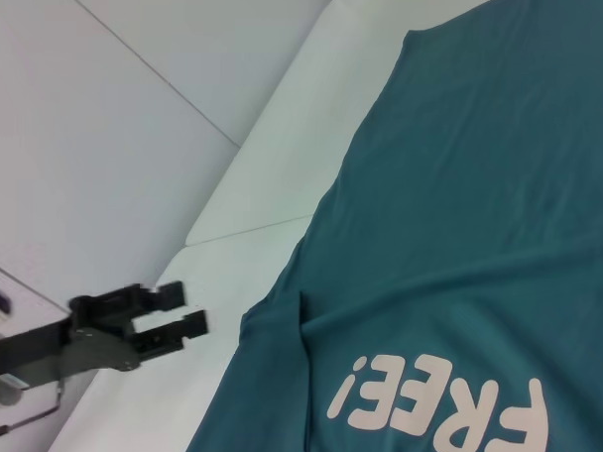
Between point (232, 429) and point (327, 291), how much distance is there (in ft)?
0.465

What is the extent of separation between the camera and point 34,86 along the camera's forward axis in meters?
0.856

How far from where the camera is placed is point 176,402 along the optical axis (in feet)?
2.024

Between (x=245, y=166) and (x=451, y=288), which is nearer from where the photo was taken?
(x=451, y=288)

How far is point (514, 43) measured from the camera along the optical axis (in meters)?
0.579

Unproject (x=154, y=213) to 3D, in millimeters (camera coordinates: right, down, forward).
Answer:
(-231, -19, 946)

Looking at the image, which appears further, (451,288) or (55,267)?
(55,267)

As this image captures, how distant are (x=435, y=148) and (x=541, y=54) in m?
0.119

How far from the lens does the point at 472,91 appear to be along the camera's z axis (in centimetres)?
57.7

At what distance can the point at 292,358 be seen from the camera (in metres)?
0.502

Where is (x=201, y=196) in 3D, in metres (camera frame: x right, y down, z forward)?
(-0.165, -0.048, 0.995)

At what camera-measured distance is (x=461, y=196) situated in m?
0.484

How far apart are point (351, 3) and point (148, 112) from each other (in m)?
0.425

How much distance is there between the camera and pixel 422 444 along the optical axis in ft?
1.159

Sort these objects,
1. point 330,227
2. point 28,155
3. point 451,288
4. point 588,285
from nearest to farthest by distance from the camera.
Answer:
point 588,285, point 451,288, point 330,227, point 28,155

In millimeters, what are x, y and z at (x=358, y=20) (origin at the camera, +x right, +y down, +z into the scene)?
(94, -341, 1003)

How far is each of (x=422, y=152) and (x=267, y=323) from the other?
0.220 meters

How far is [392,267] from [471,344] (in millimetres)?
125

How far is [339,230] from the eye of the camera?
594 millimetres

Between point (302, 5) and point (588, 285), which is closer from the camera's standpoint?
point (588, 285)

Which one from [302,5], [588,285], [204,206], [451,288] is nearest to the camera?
[588,285]

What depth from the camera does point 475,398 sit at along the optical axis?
1.144 feet

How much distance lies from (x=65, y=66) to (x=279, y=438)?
0.667 meters
